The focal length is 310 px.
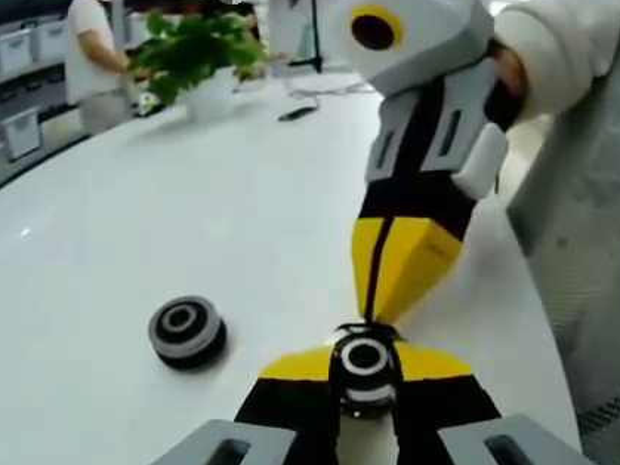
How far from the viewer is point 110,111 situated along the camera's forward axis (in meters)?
1.916

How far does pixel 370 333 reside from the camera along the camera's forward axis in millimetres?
131

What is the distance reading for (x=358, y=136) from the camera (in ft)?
1.510

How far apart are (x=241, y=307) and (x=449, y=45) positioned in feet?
0.596

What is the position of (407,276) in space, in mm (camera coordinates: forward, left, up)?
(120, -38, -18)

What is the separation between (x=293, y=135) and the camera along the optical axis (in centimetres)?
50.5

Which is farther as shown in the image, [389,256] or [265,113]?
[265,113]

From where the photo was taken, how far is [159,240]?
0.262 metres

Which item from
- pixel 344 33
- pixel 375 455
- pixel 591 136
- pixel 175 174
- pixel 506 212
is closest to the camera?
pixel 375 455

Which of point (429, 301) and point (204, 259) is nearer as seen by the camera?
point (429, 301)

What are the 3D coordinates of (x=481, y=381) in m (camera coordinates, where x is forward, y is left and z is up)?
(0.119, -0.076, -0.072)

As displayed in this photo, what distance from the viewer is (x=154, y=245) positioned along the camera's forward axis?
0.257 metres

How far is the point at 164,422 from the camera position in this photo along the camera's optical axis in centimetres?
12.0

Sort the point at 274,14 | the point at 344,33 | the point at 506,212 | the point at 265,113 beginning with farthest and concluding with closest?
the point at 274,14, the point at 265,113, the point at 506,212, the point at 344,33

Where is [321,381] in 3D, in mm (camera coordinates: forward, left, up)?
(88, -2, -45)

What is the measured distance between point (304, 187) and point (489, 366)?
0.244m

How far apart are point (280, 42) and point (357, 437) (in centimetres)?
480.7

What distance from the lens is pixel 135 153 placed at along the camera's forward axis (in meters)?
0.568

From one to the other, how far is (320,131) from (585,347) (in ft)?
1.578

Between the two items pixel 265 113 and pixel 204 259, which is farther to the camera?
pixel 265 113

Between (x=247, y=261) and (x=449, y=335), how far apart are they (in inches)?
5.64

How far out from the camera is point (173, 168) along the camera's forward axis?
0.437m

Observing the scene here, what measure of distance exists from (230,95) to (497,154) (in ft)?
2.581
